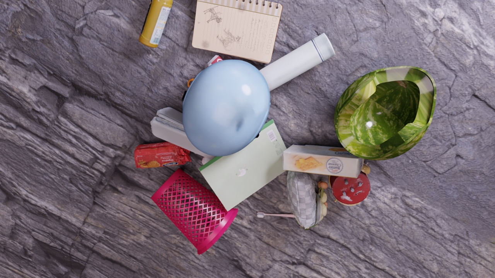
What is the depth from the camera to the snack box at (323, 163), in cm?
99.6
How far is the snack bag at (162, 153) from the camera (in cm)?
109.0
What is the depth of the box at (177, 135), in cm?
102.7
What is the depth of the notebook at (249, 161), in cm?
103.2
